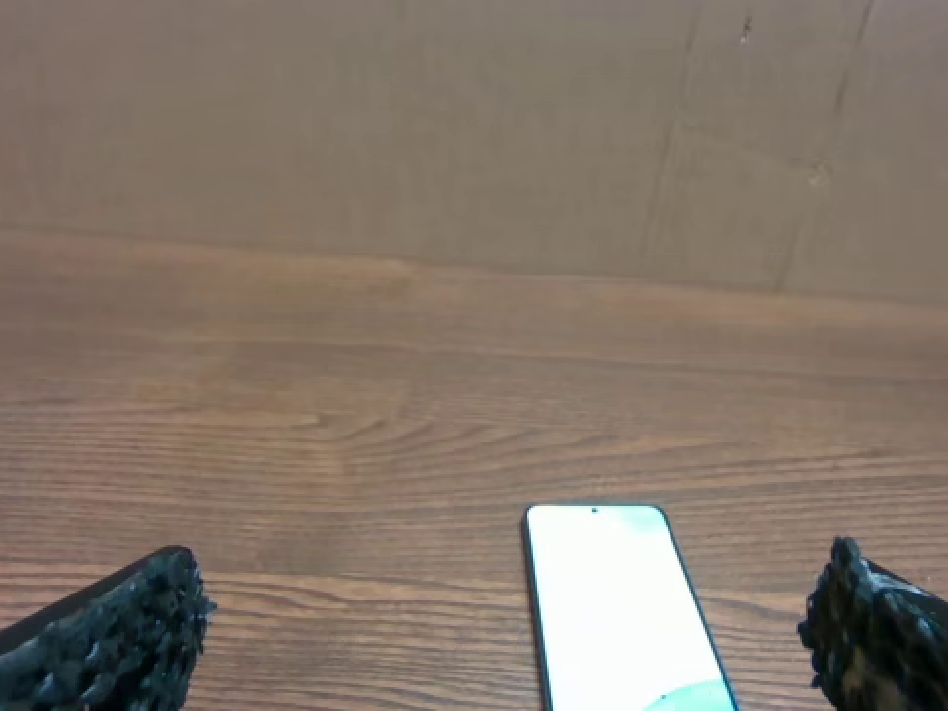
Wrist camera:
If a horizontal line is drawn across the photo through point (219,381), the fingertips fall below it.
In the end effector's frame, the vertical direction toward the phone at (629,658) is down.
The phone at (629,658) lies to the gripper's right.
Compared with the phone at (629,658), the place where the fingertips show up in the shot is higher.
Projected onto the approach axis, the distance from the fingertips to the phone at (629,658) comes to 11 centimeters.
